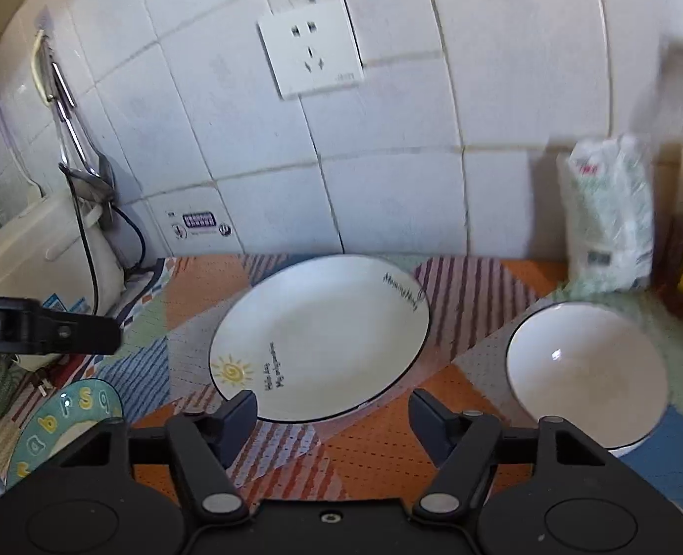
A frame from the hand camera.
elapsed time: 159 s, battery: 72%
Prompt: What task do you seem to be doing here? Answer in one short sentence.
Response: I seem to be handling dishes on a cloth-covered surface, though the exact task isn't clear.

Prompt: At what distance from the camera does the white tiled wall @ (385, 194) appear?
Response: 15.6 inches

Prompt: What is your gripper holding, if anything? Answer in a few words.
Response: Nothing, it looks empty

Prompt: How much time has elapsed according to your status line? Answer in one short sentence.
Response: The elapsed time is 159 seconds.

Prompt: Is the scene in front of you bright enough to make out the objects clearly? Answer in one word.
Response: Yes

